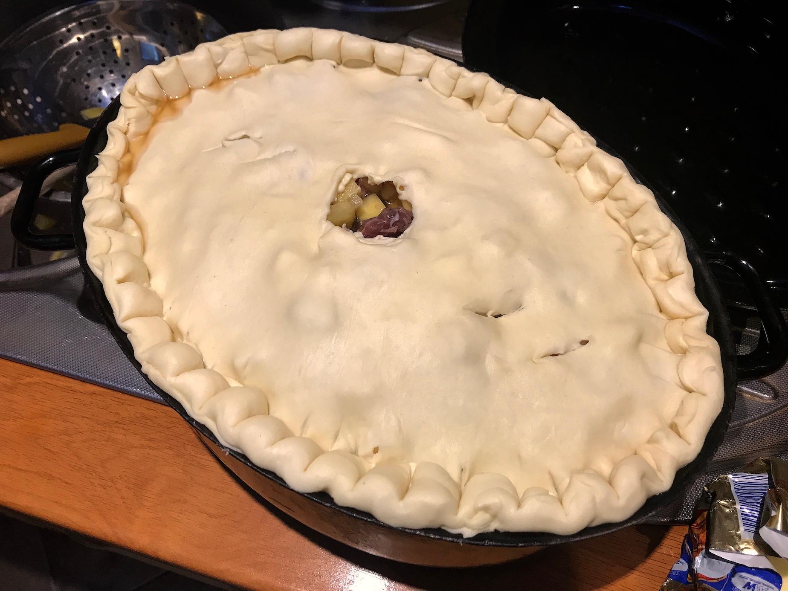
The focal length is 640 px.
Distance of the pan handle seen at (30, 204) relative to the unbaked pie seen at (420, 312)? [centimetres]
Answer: 24.5
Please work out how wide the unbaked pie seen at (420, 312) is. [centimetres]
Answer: 23.3
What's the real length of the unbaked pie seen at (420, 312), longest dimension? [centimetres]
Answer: 34.5
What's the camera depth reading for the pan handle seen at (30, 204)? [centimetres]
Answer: 37.7
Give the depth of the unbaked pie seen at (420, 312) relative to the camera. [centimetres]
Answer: 31.2
